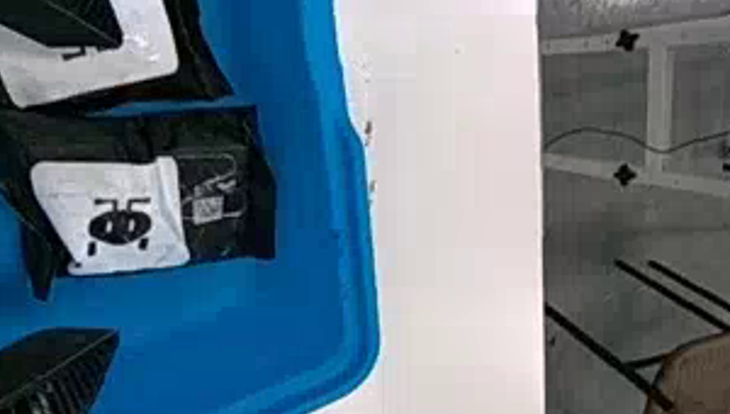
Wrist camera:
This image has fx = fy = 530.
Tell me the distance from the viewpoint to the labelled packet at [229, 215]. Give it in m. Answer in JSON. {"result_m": 0.243}
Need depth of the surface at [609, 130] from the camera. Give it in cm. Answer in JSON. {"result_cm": 166.1}
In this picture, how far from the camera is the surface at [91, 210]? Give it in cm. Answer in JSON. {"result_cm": 19.7}
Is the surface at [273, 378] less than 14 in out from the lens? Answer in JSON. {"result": true}
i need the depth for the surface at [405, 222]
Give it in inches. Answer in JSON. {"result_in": 13.3}
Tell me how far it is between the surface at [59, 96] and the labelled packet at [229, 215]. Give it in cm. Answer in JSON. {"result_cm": 8.9}
